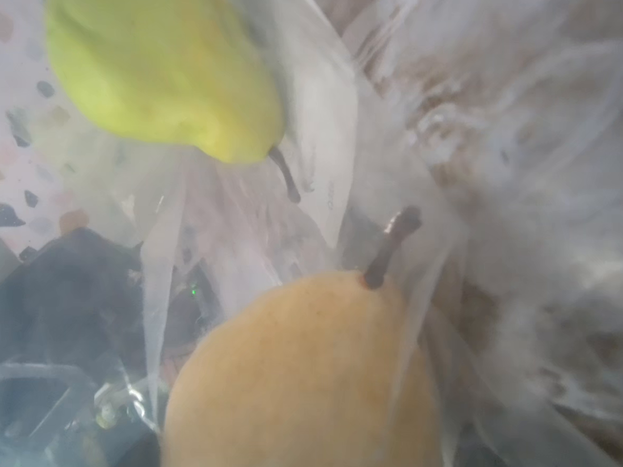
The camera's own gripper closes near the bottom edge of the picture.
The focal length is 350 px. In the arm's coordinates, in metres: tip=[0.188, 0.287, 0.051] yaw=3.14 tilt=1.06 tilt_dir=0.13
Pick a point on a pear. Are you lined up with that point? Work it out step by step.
Pear: at (304, 459)
Where the gripper would land if lowered vertically: (419, 389)
Gap right in the image ~ 0.011 m, after correcting for the viewing angle (in raw pixels, the point is left of the landing spot)
Gap up in the image ~ 0.022 m, after correcting for the viewing angle (in raw pixels, the point is below the landing spot)
Image right, in the arm's axes = (cos(yaw), sin(yaw)) = (cos(3.14), sin(3.14)) = (-1.000, 0.002)
Image up, in the arm's axes = (-sin(yaw), cos(yaw)) = (-0.002, -1.000)
Move = gap right * image right + gap up * image up = 0.011 * (-1.000, 0.002) + 0.022 * (-0.002, -1.000) = (-0.011, -0.022) m
New position = tip + move = (0.188, 0.287) + (-0.011, -0.022) = (0.177, 0.265) m
Distance to move = sqrt((-0.011)**2 + (-0.022)**2) = 0.025 m
Lined up (within 0.02 m)? 0.025 >= 0.02, so no
